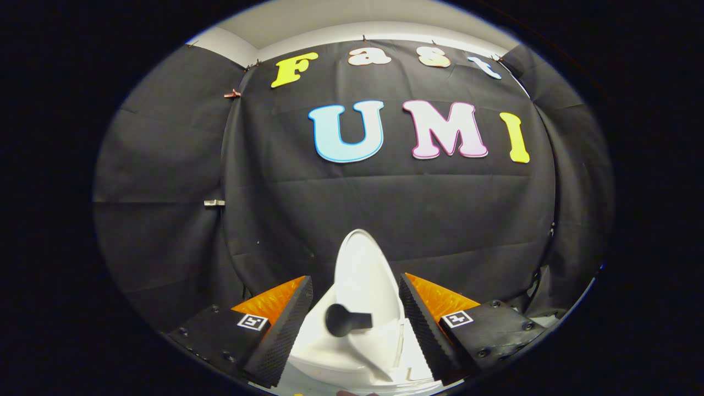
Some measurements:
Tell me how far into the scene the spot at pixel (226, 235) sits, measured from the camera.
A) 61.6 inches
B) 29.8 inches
B)
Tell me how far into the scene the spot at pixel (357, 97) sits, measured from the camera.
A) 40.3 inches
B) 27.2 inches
B)
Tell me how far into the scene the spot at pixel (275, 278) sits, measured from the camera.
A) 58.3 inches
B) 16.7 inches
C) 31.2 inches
C)
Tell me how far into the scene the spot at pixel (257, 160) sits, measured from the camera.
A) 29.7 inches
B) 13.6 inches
A)
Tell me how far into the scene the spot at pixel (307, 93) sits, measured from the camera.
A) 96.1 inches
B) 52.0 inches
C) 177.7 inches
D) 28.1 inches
D)
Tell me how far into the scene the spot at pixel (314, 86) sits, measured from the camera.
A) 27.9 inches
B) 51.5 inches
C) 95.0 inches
A)
